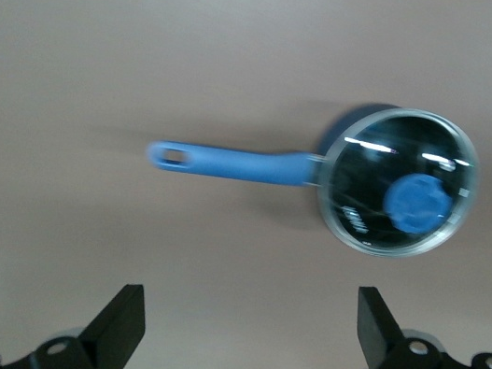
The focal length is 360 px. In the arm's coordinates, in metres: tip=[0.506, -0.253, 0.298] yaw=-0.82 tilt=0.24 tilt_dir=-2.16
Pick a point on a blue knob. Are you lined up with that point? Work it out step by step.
Blue knob: at (416, 203)
Going straight down, the gripper lands at: (253, 152)
Offset right in the picture ≈ 0.156 m
Offset up in the picture ≈ -0.043 m
Picture right, in the arm's axes = (cos(yaw), sin(yaw)) = (cos(-0.82), sin(-0.82)) = (0.682, -0.731)
Picture up, in the arm's axes = (-sin(yaw), cos(yaw)) = (0.731, 0.682)
Move = offset right · picture right + offset up · picture up = 0.156 · (0.682, -0.731) + (-0.043) · (0.731, 0.682) = (0.075, -0.143) m
Goal = tip + move = (0.506, -0.253) + (0.075, -0.143) = (0.581, -0.396) m
Distance to move = √(0.075² + (-0.143)²) = 0.161 m
Lined up (within 0.02 m)? 0.161 ≥ 0.02, so no
